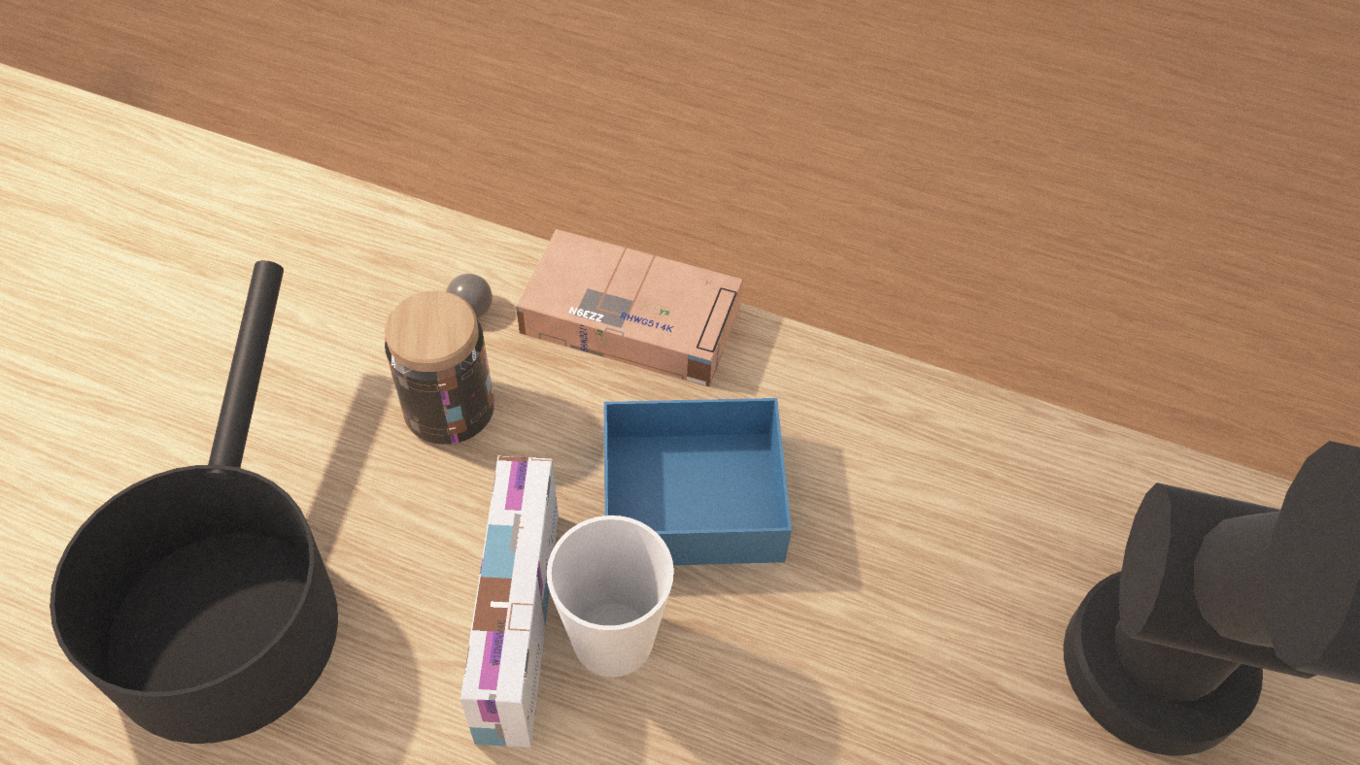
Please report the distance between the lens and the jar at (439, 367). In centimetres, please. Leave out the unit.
91.8
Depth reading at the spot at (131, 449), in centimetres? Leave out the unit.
99.4
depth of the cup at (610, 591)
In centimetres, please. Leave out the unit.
91.1
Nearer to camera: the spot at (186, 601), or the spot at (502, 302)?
spot at (186, 601)
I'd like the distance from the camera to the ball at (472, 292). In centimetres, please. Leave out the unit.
104.8
